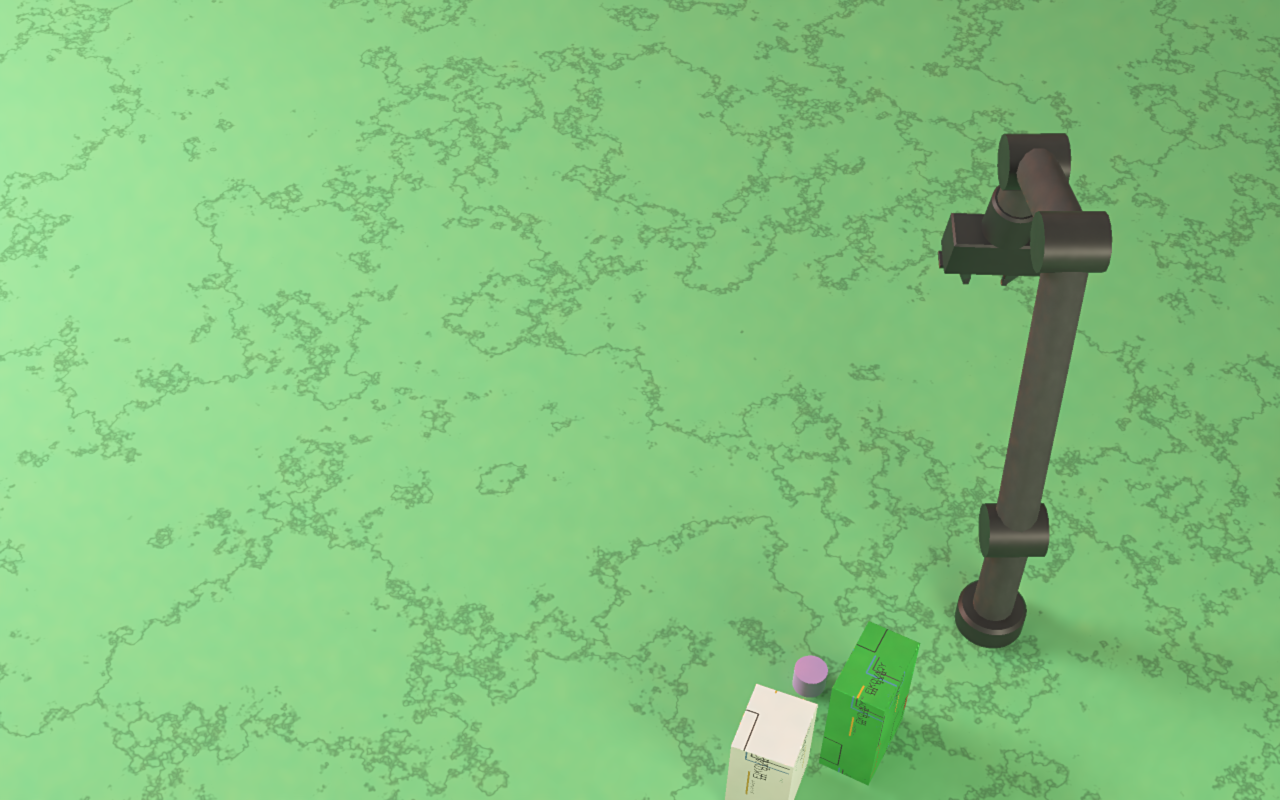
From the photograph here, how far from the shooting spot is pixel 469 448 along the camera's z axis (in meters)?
2.48

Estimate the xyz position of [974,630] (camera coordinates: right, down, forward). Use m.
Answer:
(0.377, 0.260, 2.289)

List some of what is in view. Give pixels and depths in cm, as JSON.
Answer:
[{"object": "box", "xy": [770, 747], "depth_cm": 207.6}]

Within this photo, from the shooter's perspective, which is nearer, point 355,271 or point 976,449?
point 976,449

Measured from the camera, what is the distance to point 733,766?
2.10 meters

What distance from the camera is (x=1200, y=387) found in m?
2.58

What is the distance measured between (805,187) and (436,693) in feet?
3.09

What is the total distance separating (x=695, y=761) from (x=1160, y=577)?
1.989ft

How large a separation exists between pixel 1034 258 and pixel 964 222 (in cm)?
29.3

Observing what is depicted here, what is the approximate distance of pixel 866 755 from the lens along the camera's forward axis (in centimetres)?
214.6

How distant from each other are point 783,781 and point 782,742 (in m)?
0.04

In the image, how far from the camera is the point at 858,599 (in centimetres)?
234.6

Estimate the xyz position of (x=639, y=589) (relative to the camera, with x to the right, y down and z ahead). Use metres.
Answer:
(-0.001, 0.219, 2.347)

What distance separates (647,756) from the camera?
7.228 ft

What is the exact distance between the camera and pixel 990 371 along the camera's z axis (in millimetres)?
2583

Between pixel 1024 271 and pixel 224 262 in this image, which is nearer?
pixel 1024 271

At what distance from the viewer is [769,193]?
2.79m

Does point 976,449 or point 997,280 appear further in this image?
point 997,280
